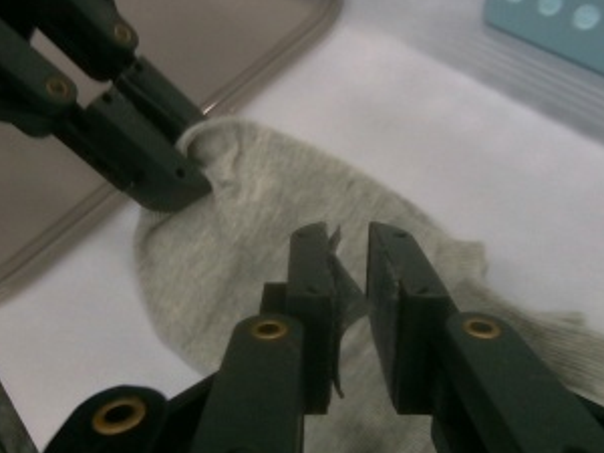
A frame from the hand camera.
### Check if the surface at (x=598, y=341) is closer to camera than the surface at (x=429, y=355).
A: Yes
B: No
B

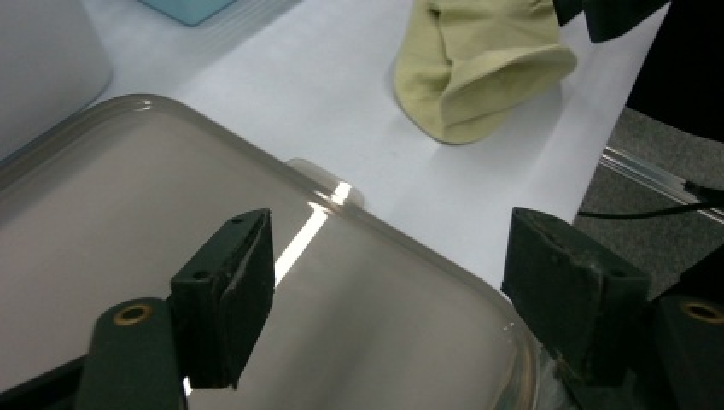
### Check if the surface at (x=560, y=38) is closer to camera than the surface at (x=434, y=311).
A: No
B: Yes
A

